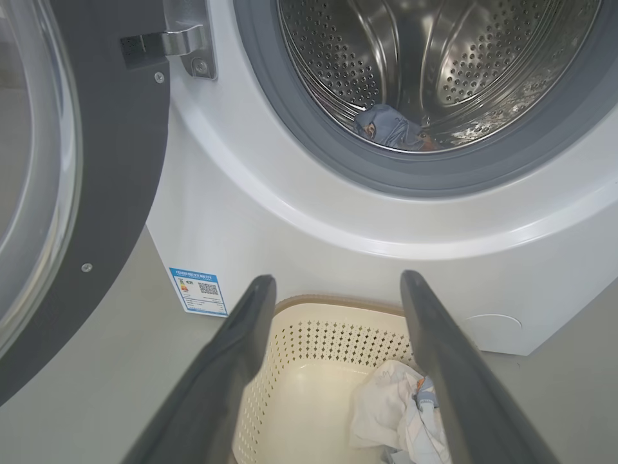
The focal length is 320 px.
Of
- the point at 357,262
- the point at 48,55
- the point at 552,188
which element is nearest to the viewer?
the point at 48,55

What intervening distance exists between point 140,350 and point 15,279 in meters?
0.334

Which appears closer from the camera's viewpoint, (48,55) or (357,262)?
(48,55)

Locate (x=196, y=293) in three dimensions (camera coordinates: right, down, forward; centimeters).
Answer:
(-16.4, 9.0, 49.4)

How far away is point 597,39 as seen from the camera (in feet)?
0.743

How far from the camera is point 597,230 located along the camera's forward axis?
0.311m

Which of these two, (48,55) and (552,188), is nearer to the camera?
(48,55)

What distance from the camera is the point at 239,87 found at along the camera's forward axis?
0.945 ft

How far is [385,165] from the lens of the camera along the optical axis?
0.332 metres

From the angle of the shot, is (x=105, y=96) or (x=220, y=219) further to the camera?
(x=220, y=219)

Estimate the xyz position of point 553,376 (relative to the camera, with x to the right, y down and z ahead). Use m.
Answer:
(0.411, 0.245, 0.497)

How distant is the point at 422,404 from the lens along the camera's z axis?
364 millimetres

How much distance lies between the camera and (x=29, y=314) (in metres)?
0.230

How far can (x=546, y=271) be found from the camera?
0.365 meters

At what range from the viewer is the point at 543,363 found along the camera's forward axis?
515 millimetres

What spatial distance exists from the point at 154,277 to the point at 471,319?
541mm

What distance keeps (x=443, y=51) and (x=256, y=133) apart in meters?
0.379

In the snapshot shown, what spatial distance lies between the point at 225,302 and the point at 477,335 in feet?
1.282

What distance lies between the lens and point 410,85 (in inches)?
21.10

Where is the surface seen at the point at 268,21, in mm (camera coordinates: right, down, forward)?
(-32, -166, 252)

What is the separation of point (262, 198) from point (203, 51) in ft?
0.480

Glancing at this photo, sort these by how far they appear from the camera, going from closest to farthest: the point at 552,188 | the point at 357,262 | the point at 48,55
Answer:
the point at 48,55 < the point at 552,188 < the point at 357,262

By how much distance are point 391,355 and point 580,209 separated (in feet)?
1.031
